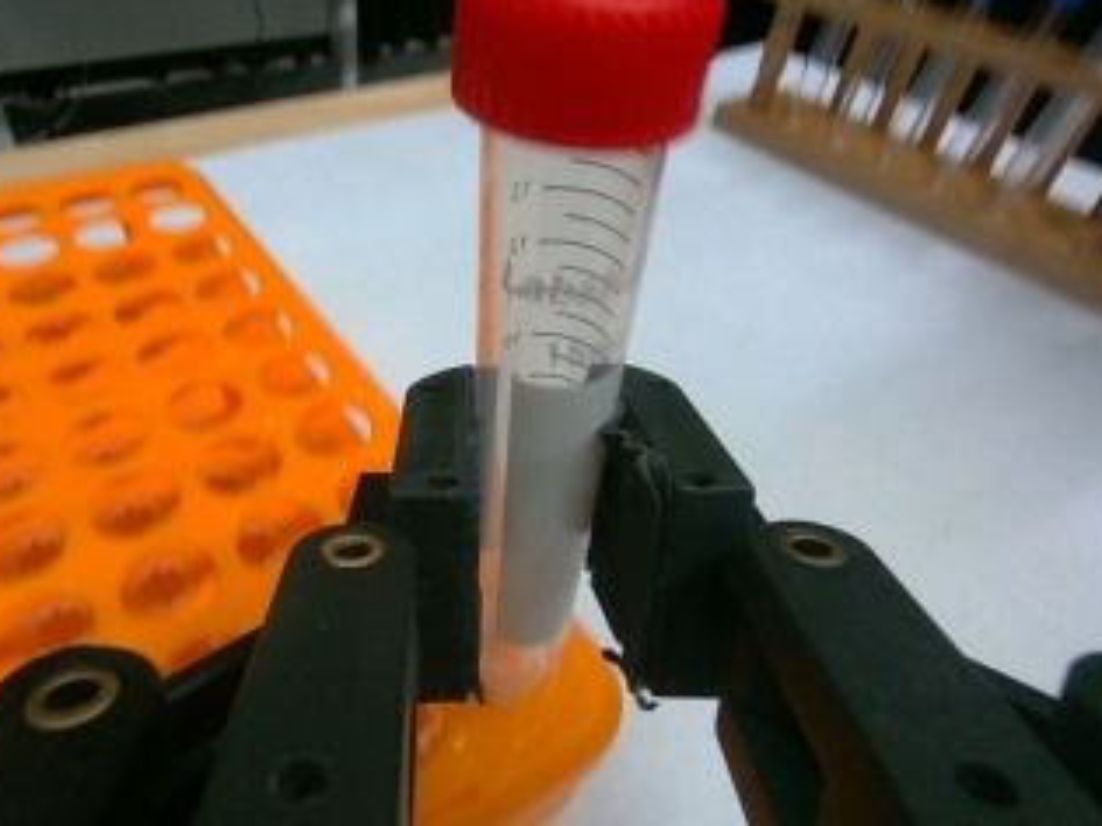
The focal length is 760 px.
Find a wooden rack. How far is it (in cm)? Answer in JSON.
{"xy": [1100, 257], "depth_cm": 34.3}
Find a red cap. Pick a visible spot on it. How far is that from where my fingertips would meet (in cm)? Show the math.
Where the fingertips would meet: at (535, 451), depth ~ 11.2 cm
Red cap: at (582, 57), depth ~ 5.9 cm
Forward = object depth - fingertip depth = 5.9 - 11.2 = -5.3 cm
Right of the fingertips ~ -0.1 cm
Down from the fingertips ~ -3.4 cm
Straight-line distance = sqrt(forward**2 + right**2 + down**2) = sqrt((-5.3)**2 + (-0.1)**2 + (-3.4)**2) = 6.3 cm
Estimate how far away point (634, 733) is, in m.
0.176
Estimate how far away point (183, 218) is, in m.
0.246
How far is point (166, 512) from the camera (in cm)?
15.5
